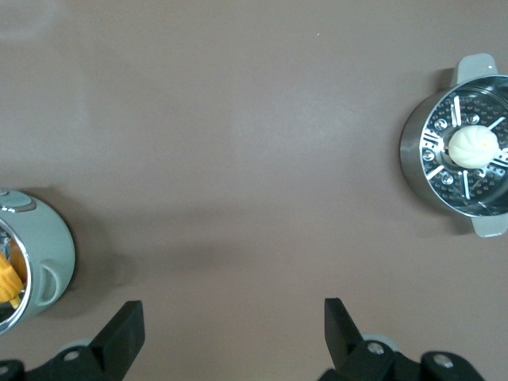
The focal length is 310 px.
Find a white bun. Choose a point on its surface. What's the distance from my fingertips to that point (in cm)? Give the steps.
Where the fingertips would meet: at (235, 303), depth ~ 16.4 cm
White bun: at (474, 145), depth ~ 53.7 cm
Ahead = object depth - fingertip depth = 53.7 - 16.4 = 37.3 cm
Right of the fingertips ~ 39.6 cm
Down from the fingertips ~ -14.1 cm
Distance = sqrt(ahead**2 + right**2 + down**2) = sqrt(37.3**2 + 39.6**2 + (-14.1)**2) = 56.2 cm
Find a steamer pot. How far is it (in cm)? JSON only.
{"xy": [419, 151], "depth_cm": 50.9}
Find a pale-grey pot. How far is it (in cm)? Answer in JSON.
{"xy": [35, 258], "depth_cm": 49.0}
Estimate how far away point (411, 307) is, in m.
0.613
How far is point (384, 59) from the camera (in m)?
0.564
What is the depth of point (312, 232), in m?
0.601
